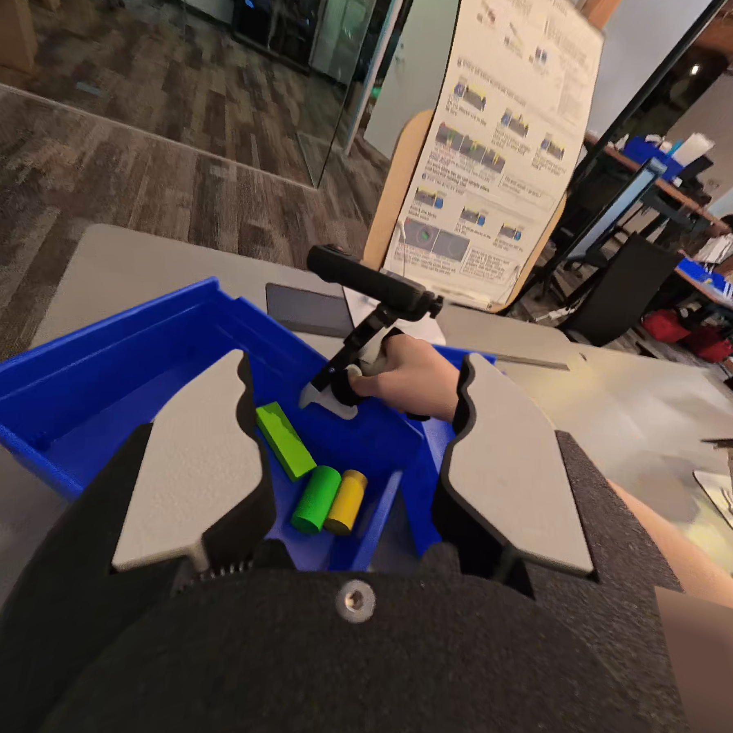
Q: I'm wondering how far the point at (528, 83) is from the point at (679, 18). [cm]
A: As the crow flies, the point at (679, 18) to the point at (528, 83) is 595.7 cm.
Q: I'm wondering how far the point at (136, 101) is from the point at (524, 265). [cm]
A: As the crow flies, the point at (524, 265) to the point at (136, 101) is 322.2 cm.
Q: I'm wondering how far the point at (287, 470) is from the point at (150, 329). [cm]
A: As the crow flies, the point at (150, 329) to the point at (287, 470) is 19.8 cm.
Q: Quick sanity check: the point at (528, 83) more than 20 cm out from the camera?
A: yes
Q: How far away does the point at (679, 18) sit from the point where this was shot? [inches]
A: Measured from the camera, the point at (679, 18) is 152.7 in away.
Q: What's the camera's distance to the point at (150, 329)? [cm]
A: From where the picture was taken, the point at (150, 329) is about 30.4 cm away.
